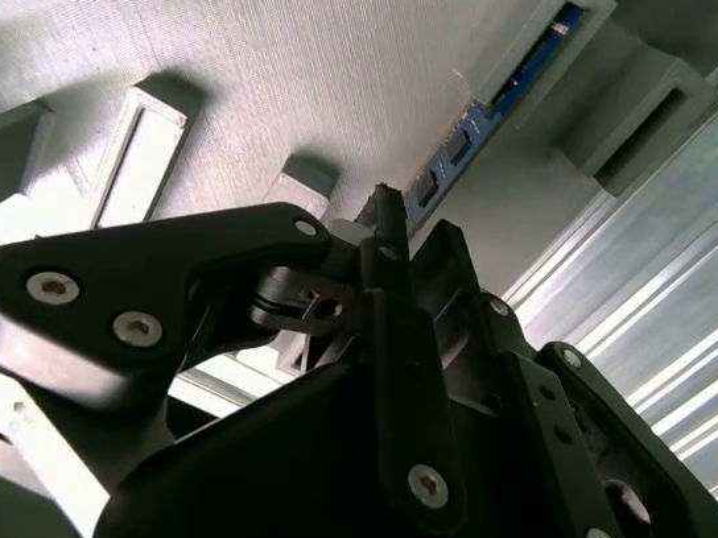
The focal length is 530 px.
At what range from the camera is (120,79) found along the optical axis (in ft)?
0.508

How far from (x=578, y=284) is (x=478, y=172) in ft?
0.205

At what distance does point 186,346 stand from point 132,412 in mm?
11

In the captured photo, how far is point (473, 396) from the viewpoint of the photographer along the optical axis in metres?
0.107

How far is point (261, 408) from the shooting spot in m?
0.077

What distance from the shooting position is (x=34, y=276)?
73 millimetres

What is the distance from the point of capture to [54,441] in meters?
0.067

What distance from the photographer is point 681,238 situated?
0.589ft

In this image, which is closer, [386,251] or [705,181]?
[386,251]

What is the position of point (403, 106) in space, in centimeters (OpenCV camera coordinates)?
(1.3, -4.8, 15.5)

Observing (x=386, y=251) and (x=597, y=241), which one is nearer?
(x=386, y=251)

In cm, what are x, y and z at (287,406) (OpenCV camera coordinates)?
(-1.1, 2.0, 7.8)

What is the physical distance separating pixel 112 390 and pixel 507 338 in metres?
0.082

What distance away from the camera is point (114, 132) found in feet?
0.500

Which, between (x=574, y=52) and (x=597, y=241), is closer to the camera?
(x=574, y=52)

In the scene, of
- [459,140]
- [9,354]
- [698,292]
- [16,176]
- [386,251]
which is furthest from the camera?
[698,292]

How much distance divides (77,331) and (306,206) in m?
0.099

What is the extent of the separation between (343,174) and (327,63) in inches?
1.34

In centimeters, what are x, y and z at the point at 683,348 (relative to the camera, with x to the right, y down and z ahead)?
(13.0, 3.2, 20.5)

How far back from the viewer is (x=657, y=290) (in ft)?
0.628

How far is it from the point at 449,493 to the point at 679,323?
174mm

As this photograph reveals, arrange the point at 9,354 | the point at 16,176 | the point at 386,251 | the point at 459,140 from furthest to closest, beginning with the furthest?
the point at 16,176
the point at 459,140
the point at 386,251
the point at 9,354

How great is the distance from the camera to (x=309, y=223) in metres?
0.117
